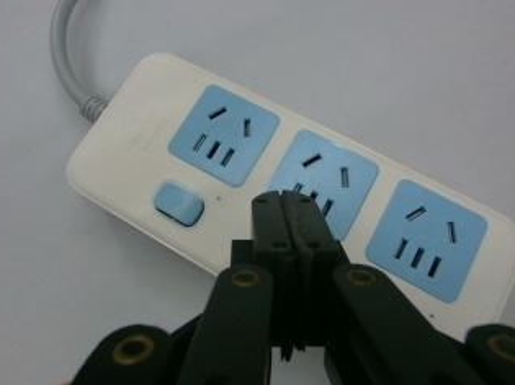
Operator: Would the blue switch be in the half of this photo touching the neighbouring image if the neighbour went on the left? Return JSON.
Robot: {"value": "yes"}
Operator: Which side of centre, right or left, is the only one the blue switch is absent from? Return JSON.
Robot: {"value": "right"}
